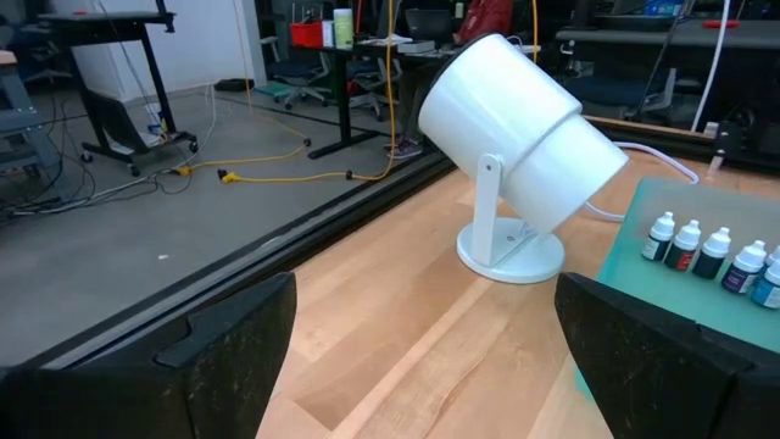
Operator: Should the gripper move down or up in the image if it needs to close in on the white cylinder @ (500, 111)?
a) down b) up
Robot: b) up
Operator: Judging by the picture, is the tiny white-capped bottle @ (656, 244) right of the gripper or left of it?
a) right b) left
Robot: a) right
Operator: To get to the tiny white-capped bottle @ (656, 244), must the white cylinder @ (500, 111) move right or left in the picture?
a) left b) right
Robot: b) right
